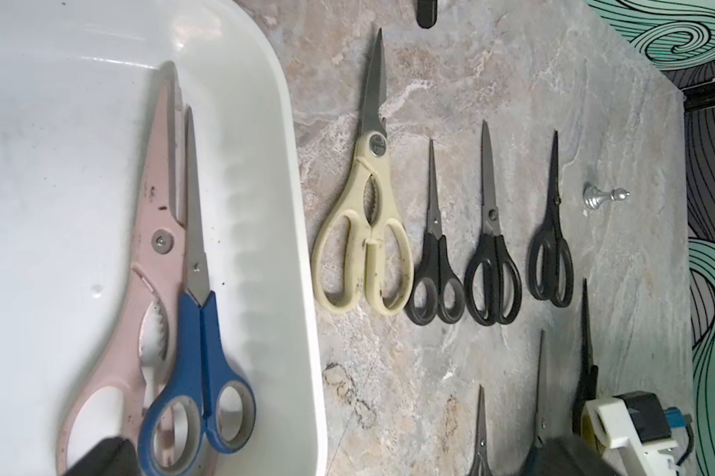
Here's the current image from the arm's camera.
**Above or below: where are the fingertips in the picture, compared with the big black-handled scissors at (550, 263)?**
In the picture, the fingertips are below the big black-handled scissors at (550, 263).

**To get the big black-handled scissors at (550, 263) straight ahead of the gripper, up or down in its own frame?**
To aim directly at the big black-handled scissors at (550, 263), the end effector must shift, in its own frame, down.

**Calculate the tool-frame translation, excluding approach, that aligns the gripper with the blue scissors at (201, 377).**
The sideways and vertical offset from the gripper's axis to the blue scissors at (201, 377) is 69 mm left and 82 mm down.

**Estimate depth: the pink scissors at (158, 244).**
The depth of the pink scissors at (158, 244) is 223 mm.

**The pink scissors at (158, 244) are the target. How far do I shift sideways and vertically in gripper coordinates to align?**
To center the pink scissors at (158, 244) on the tool axis, the gripper moves 92 mm left and 29 mm down.

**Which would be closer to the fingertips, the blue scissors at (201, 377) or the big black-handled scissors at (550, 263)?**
Relative to the fingertips, the closer of the blue scissors at (201, 377) and the big black-handled scissors at (550, 263) is the blue scissors.

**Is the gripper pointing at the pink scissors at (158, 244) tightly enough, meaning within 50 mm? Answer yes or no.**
No.

